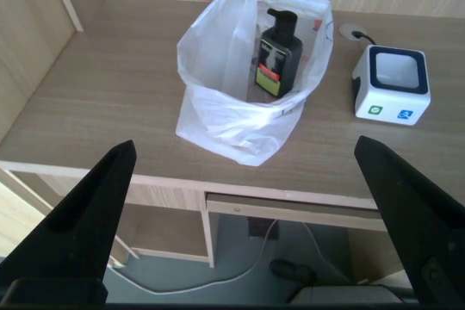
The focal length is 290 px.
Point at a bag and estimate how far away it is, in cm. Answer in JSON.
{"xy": [238, 121], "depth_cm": 34.8}
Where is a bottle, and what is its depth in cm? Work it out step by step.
Position in the image: (280, 52)
Edge pixels: (259, 49), (300, 57)
Size in the image = √((300 - 259)² + (57 - 49)²) = 42 px
Real size ≈ 6.1 cm
Distance = focal length × real size / size in the image = 290 × 6.1 / 42 = 42.1 cm
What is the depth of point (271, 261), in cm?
98.7
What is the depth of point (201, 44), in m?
0.497
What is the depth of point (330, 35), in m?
0.430
